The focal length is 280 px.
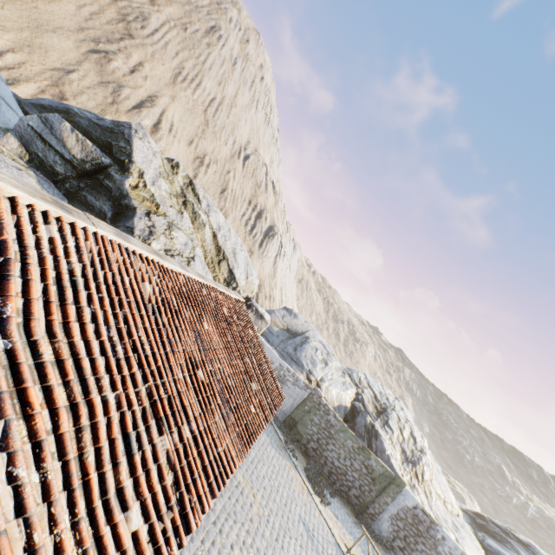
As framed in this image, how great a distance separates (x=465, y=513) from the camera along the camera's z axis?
29953 mm

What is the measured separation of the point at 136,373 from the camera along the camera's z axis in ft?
11.9

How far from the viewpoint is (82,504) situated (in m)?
2.33

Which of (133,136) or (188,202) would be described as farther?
(188,202)

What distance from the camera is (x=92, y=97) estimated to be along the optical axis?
2634 cm

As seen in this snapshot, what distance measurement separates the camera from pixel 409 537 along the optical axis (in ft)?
49.2

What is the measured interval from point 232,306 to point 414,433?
2503 cm

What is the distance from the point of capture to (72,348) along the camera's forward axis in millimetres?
2924

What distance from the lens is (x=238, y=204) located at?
4375 centimetres

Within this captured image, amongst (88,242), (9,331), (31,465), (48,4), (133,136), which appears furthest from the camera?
(48,4)

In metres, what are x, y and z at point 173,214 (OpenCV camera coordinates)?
(-5.58, -3.38, 14.93)

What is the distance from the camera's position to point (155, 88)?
34.4m

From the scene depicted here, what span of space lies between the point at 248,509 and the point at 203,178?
37013mm

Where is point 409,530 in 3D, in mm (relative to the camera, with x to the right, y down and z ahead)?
(7186, 13735, 15078)

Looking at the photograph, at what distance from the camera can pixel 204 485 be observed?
12.6 feet

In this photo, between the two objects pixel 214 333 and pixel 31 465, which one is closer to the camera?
pixel 31 465

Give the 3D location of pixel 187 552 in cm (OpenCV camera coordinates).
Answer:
(-209, 641, 646)

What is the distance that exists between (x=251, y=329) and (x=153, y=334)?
21.4 feet

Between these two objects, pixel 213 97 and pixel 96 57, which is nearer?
pixel 96 57

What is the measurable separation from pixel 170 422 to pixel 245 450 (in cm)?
237

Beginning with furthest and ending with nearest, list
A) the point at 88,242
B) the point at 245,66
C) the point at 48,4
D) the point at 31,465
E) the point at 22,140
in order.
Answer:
the point at 245,66
the point at 48,4
the point at 22,140
the point at 88,242
the point at 31,465

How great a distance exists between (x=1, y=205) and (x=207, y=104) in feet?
161

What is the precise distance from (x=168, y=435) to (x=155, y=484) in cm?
56
